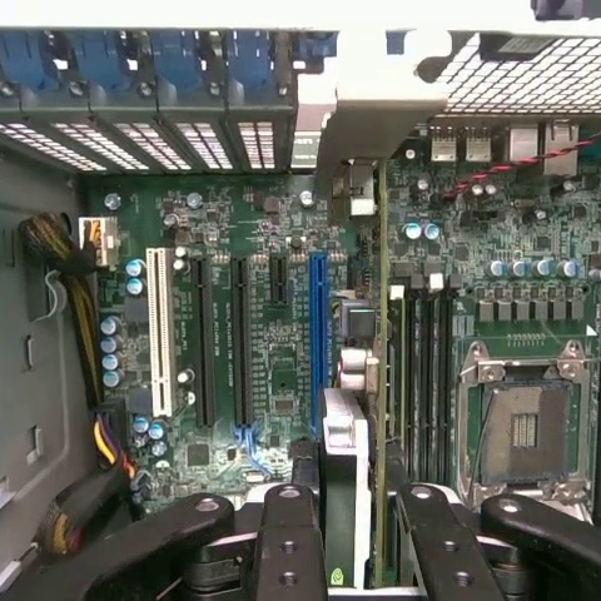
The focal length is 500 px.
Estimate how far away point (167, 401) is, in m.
0.25
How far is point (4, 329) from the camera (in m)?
0.18
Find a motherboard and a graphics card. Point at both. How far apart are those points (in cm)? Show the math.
Motherboard: at (281, 390), depth ≈ 26.7 cm
Graphics card: at (344, 481), depth ≈ 12.4 cm
Offset across the image ≈ 2.6 cm
Depth offset = 26.7 - 12.4 = 14.3 cm
Distance = sqrt(offset across the image^2 + depth offset^2) = sqrt(2.6^2 + 14.3^2) = 14.5 cm
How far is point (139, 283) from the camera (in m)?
0.25
